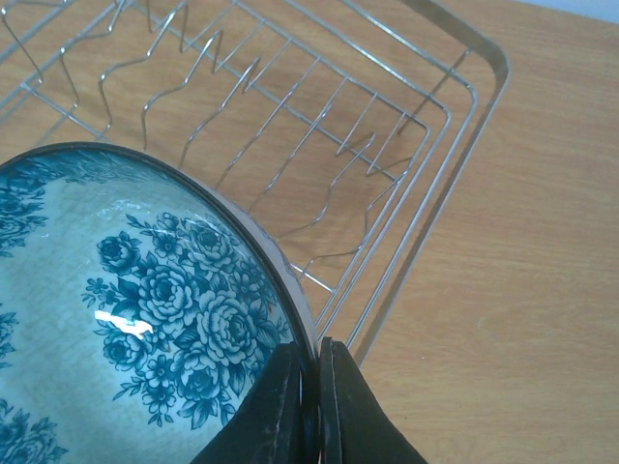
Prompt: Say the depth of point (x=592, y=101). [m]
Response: Point (x=592, y=101) sits about 0.420 meters away.

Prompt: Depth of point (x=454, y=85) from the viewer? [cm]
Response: Depth: 38.8 centimeters.

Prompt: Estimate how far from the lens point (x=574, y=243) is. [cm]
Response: Estimated at 36.7 centimeters.

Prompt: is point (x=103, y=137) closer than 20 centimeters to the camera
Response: No.

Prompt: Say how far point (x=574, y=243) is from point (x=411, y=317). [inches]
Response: That's roughly 7.5 inches.

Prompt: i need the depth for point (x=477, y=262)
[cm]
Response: Maybe 34.1 centimeters.

